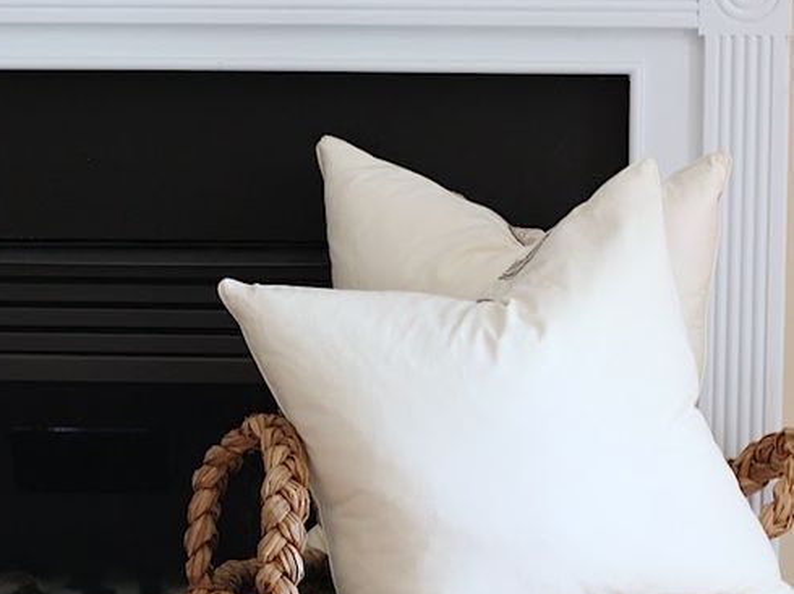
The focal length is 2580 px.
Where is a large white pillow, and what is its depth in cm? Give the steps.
Pixel: (480, 238)
Endpoints: (328, 222), (717, 248)
Apparent size = sqrt((717 - 328)^2 + (248 - 222)^2) = 390 px
Physical size ≈ 42.8 cm
Distance = focal length * physical size / apparent size = 2580 * 42.8 / 390 = 283.1 cm
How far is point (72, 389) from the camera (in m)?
3.126
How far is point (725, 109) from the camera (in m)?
3.002
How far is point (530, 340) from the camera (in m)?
2.500
